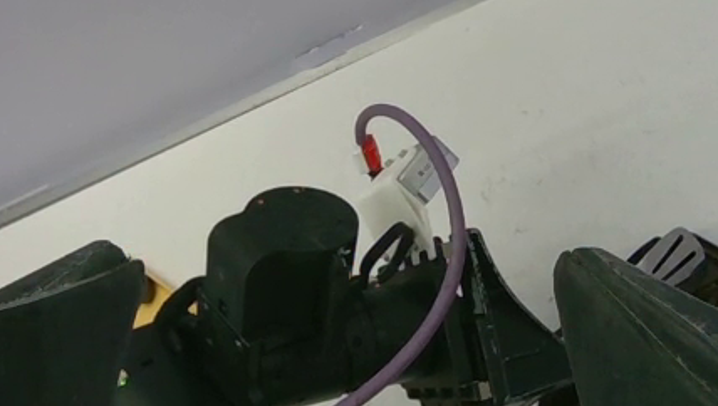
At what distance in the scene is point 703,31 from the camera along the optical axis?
2.230 ft

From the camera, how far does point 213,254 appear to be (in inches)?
13.81

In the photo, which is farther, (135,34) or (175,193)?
(175,193)

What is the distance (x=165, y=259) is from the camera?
2.810 feet

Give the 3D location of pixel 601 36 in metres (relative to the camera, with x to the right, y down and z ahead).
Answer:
(0.245, -0.169, 0.728)

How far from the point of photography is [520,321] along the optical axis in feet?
1.424

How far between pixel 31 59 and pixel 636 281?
85.0 centimetres

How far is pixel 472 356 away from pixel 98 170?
2.387ft

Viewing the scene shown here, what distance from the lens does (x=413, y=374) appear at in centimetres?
41.8

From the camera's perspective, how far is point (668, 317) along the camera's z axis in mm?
103

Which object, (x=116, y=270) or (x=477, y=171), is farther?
(x=477, y=171)

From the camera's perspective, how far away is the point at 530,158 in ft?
2.303

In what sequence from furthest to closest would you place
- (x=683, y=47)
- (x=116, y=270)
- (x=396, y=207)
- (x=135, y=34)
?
(x=135, y=34)
(x=683, y=47)
(x=396, y=207)
(x=116, y=270)

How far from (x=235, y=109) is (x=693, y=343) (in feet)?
2.828

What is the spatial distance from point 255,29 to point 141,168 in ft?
0.814

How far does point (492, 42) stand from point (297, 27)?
0.235 meters

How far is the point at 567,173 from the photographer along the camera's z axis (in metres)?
0.676

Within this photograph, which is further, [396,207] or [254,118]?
[254,118]

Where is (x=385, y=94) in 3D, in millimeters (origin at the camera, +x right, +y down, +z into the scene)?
(29, -123, 821)

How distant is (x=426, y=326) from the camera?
1.243ft

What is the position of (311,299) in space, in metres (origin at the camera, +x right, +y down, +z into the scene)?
(-0.023, 0.046, 0.357)

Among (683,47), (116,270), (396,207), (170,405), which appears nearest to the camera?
(116,270)

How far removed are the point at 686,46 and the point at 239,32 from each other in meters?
0.488
